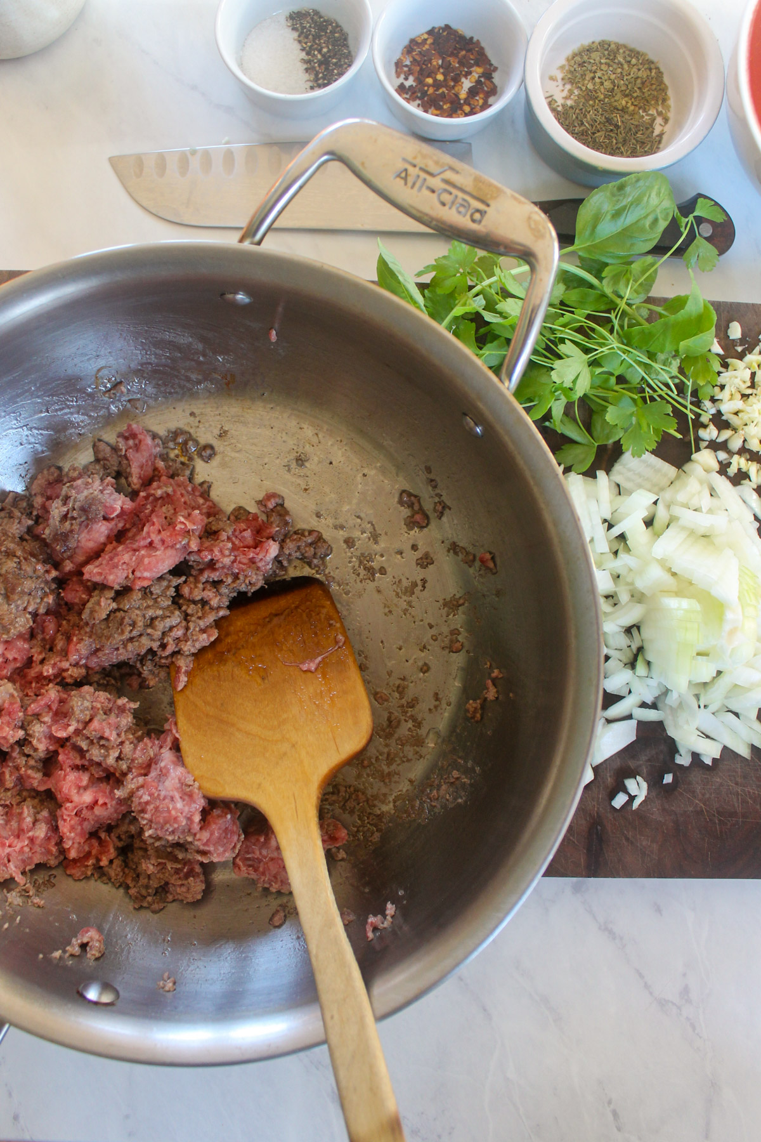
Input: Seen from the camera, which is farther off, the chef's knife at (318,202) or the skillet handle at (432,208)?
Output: the chef's knife
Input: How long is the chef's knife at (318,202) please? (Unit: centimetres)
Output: 33 centimeters
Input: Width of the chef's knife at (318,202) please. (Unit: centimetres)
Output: 4 centimeters
